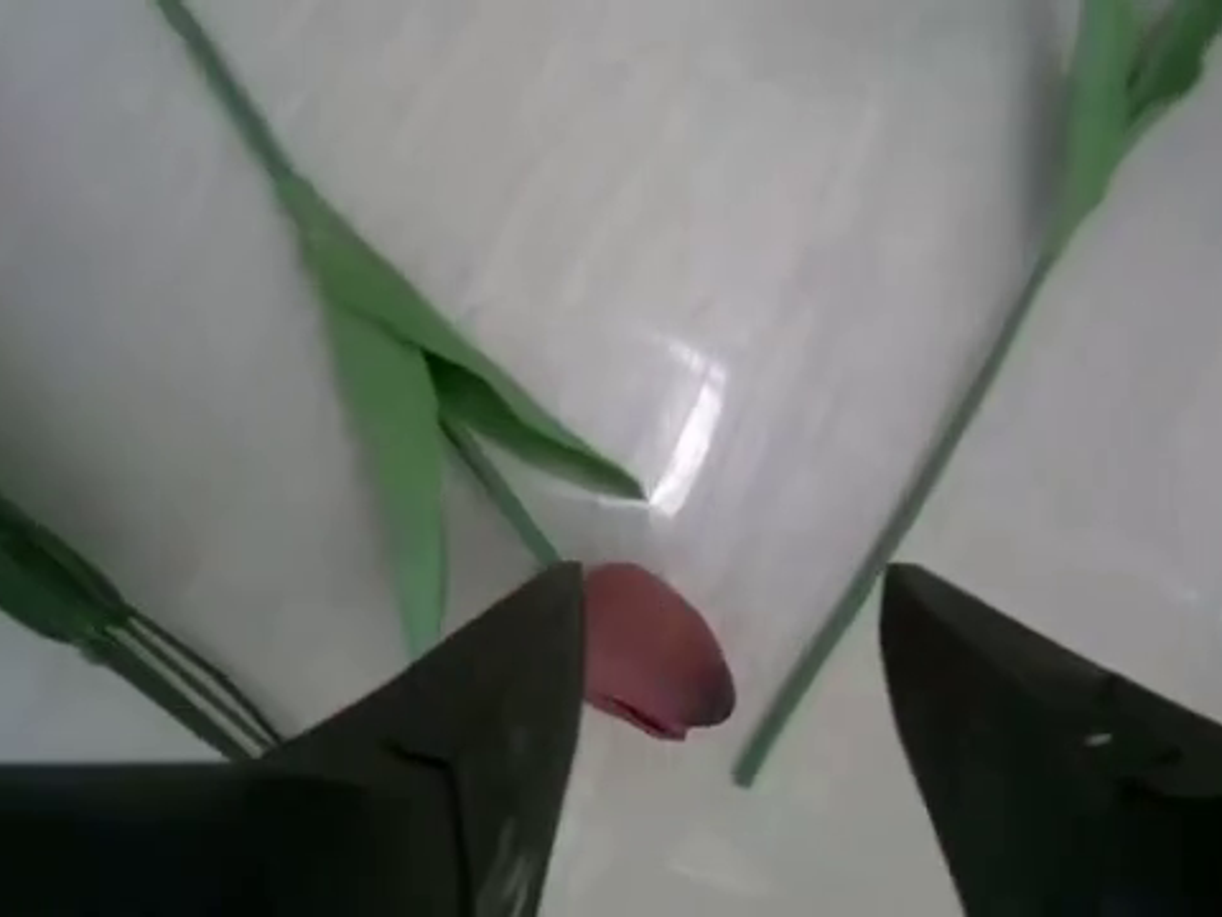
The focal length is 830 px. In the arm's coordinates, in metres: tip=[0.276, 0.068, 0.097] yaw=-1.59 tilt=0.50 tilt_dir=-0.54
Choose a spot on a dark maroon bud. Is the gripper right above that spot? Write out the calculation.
Dark maroon bud: pixel (655, 653)
Where the gripper would land: (605, 565)
Offset right in the picture ~ 0.008 m
Offset up in the picture ~ -0.018 m
Picture right, in the arm's axes = (cos(yaw), sin(yaw)) = (cos(-1.59), sin(-1.59)) = (-0.019, -1.000)
Picture up, in the arm's axes = (-sin(yaw), cos(yaw)) = (1.000, -0.019)
Move = offset right * picture right + offset up * picture up = 0.008 * (-0.019, -1.000) + (-0.018) * (1.000, -0.019) = (-0.018, -0.008) m
Target = tip + move = (0.276, 0.068) + (-0.018, -0.008) = (0.258, 0.060) m
Length of the move = sqrt((-0.018)**2 + (-0.008)**2) = 0.01970 m
Lined up (within 0.02 m)? 0.01970 < 0.02, so yes
